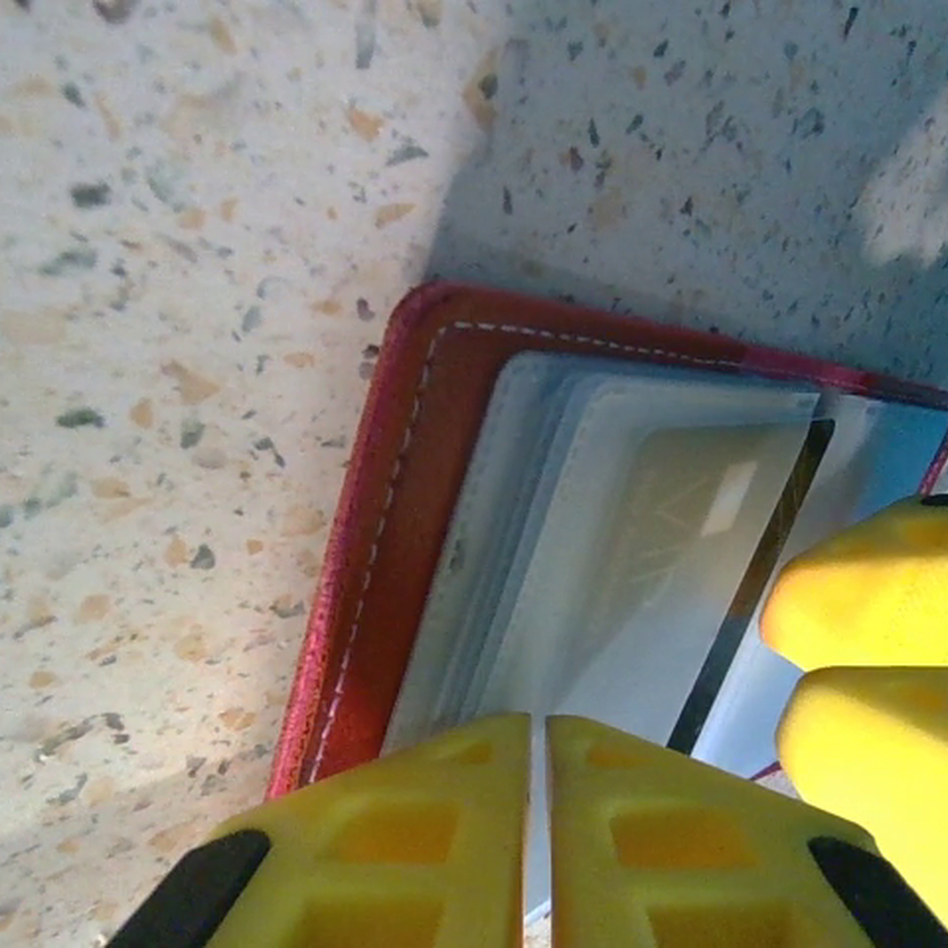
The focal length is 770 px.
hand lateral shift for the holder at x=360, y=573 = Left: 0.017 m.
